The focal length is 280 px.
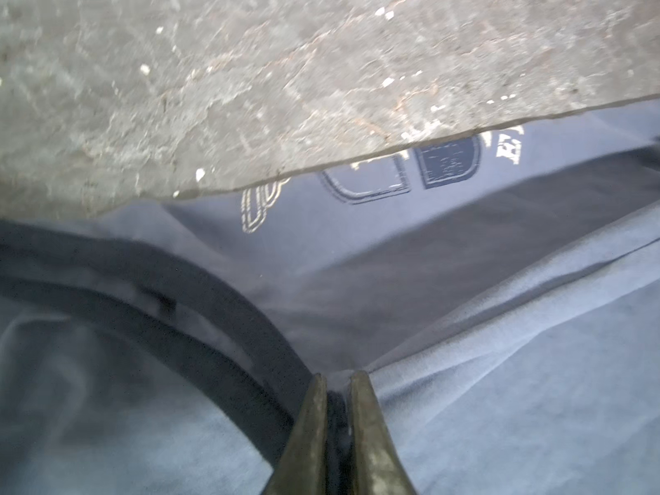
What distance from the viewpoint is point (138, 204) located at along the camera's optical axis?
6.15 inches

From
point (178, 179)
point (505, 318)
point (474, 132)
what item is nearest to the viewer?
point (505, 318)

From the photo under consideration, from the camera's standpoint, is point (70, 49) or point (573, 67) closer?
point (70, 49)

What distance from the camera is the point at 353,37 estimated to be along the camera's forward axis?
19.5cm

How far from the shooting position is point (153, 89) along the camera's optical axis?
6.68 inches

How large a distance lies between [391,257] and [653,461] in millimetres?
172

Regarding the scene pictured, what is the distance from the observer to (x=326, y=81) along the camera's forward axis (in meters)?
0.187

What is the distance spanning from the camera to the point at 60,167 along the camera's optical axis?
0.513ft

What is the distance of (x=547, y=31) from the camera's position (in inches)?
8.82

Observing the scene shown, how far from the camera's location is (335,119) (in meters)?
0.183

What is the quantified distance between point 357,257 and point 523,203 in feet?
0.403

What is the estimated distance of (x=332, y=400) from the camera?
8.5 cm

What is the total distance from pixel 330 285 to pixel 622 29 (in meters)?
0.349

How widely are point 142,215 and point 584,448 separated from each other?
0.261 metres

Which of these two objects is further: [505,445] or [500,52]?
[500,52]

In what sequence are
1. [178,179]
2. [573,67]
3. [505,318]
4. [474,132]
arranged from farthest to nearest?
[573,67]
[474,132]
[178,179]
[505,318]

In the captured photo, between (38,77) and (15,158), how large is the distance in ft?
0.154

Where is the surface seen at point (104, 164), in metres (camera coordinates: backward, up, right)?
(-0.159, 0.044, -0.127)

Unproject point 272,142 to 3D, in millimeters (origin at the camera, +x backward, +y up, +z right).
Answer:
(-175, 62, -36)

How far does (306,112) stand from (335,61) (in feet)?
0.144

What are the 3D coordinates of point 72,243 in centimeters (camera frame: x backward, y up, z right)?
(-14.6, 0.2, -13.1)

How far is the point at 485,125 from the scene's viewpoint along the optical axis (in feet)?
0.652

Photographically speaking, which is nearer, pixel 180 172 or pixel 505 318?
pixel 505 318
